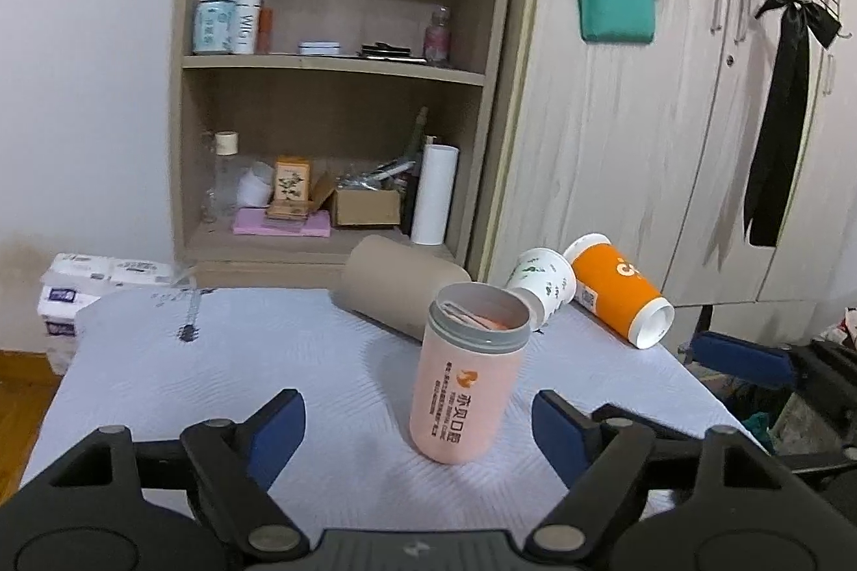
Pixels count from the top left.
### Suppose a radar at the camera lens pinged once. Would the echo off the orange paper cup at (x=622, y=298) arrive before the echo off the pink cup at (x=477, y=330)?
no

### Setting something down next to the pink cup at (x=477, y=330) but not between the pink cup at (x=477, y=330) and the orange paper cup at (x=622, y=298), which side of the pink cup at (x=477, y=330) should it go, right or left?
left

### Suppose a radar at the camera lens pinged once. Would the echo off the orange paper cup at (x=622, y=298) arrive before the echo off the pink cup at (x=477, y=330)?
no

